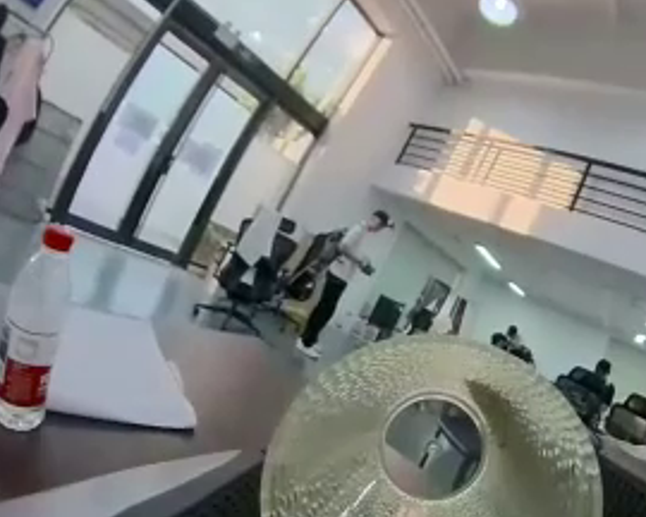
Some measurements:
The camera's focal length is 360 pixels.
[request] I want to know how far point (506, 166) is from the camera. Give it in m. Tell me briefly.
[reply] About 4.47 m from the camera.
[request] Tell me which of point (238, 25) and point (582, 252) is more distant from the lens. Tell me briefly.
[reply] Probably point (238, 25).
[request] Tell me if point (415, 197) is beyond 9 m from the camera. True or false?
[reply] false
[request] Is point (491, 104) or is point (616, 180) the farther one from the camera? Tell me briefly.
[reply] Point (491, 104), by depth.
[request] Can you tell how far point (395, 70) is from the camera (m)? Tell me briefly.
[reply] Somewhere near 5.26 m.
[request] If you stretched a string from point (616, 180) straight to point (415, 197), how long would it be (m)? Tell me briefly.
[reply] Best guess: 2.74 m.
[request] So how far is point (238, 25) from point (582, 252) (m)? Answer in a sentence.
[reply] They're about 4.80 m apart.
